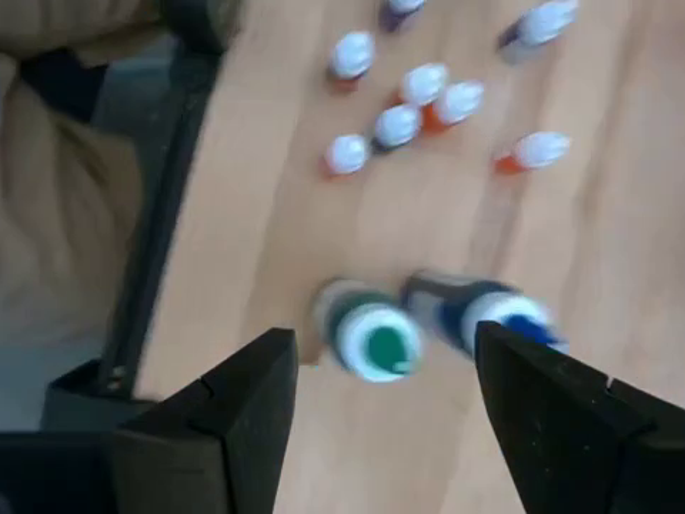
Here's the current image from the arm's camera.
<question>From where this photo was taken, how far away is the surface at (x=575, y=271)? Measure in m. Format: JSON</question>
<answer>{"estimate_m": 0.284}</answer>
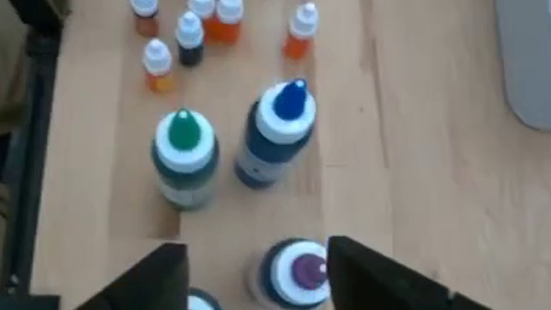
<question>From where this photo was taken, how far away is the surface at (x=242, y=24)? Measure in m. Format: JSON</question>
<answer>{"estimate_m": 0.341}</answer>
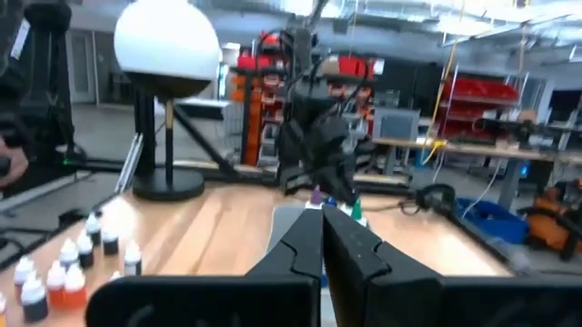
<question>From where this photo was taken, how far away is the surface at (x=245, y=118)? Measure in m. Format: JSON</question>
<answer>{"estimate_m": 2.549}</answer>
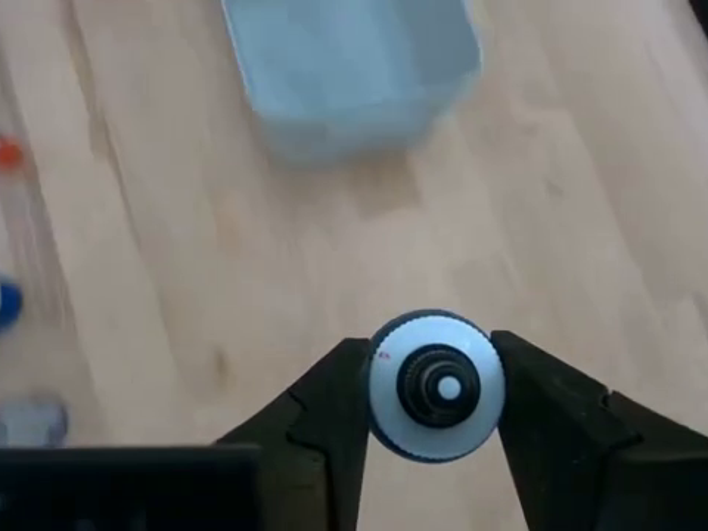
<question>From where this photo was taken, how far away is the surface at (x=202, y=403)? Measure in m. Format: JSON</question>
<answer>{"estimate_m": 0.287}</answer>
